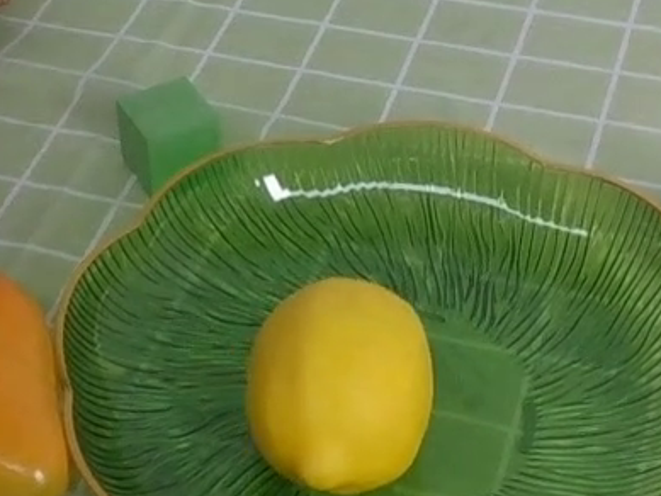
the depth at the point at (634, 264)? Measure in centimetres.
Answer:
61.5 cm
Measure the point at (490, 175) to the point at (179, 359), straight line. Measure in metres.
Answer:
0.149 m
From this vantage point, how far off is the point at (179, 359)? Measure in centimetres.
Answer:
60.1 cm
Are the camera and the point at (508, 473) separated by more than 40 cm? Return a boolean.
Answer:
true
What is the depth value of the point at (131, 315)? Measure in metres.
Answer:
0.598 m
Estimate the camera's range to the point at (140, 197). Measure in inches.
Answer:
27.0 in
